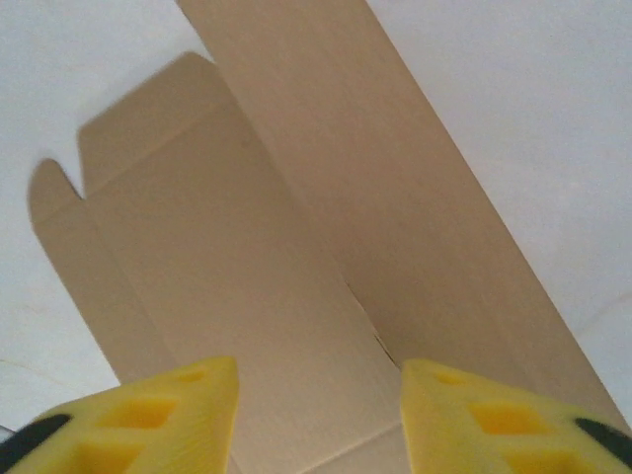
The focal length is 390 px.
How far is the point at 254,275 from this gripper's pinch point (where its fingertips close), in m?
0.20

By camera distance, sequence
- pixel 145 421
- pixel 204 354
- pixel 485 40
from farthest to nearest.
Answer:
pixel 204 354 > pixel 485 40 > pixel 145 421

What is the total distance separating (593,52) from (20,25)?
0.42 metres

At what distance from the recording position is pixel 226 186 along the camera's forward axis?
0.942 feet

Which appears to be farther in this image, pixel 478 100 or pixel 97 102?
pixel 97 102

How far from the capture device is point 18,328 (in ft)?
1.03

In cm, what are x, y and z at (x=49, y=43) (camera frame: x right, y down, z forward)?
(-20.7, -15.1, 30.1)

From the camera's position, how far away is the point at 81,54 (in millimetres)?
298

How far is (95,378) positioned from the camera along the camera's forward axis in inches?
12.11

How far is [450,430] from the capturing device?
0.06 m

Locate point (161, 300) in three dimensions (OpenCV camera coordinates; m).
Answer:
(-0.117, 0.049, 0.297)

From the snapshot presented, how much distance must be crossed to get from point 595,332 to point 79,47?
1.410ft

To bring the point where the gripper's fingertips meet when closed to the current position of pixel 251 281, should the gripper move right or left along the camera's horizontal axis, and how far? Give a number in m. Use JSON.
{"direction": "left", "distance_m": 0.048}

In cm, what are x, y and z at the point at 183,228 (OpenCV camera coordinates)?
(-9.9, -0.6, 29.2)

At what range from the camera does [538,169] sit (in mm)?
260

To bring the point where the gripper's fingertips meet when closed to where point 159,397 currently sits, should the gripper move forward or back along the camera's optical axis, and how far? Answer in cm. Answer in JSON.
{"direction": "back", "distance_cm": 2.3}

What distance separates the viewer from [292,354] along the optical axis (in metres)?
0.29

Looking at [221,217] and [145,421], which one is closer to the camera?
[145,421]

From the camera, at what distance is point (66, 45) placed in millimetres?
299

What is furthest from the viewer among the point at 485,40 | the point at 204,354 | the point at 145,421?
the point at 204,354

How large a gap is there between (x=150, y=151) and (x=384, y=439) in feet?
0.91

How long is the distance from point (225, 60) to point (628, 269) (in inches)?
11.13

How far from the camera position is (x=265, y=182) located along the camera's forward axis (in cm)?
28.3

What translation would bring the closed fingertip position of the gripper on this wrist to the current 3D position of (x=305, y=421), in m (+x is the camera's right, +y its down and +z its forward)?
(-0.008, 0.103, 0.193)

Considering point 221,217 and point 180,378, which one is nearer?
point 180,378

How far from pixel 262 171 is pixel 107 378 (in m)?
0.21

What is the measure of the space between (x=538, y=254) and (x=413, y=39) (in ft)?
0.56
